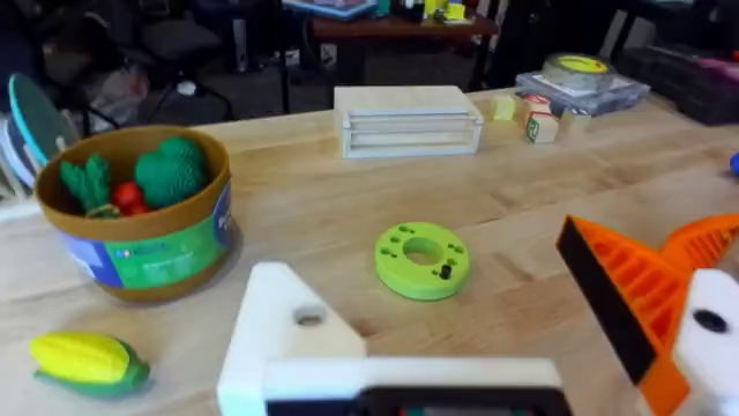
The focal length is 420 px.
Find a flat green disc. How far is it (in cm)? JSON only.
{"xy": [422, 259], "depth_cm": 40.6}
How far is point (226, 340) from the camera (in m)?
0.329
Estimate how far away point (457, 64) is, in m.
3.454
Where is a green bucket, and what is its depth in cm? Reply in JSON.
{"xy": [137, 220], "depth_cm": 28.6}
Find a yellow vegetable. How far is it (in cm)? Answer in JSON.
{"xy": [86, 361], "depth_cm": 27.9}
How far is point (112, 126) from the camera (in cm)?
226.8
